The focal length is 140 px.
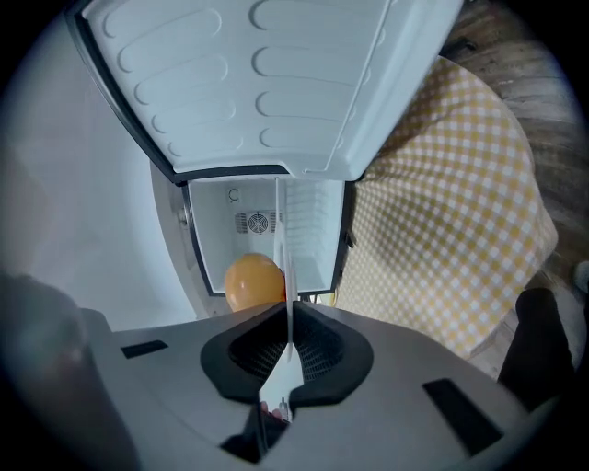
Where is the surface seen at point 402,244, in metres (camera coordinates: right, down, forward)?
(0.222, 0.022, 0.242)

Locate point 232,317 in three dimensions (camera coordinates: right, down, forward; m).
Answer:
(-0.037, 0.051, 0.073)

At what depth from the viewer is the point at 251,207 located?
574 millimetres

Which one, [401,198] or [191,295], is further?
[191,295]

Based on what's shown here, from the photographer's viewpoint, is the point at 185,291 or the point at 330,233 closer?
the point at 330,233

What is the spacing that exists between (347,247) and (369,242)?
0.12 m

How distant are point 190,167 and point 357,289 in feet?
1.87

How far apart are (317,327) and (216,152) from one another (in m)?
0.32

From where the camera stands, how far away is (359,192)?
0.39 metres

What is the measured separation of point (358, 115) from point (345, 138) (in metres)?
0.05

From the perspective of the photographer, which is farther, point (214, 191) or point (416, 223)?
point (214, 191)

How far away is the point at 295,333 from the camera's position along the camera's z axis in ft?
0.32

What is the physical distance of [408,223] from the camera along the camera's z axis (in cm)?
22.7

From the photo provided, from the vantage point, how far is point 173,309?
1493 mm

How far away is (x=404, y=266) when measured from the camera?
0.23m

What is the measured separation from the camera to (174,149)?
0.20 metres

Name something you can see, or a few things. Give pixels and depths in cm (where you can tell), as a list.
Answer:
- plate (289,287)
- orange food (252,281): 12.3 cm

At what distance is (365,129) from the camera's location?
0.20 m
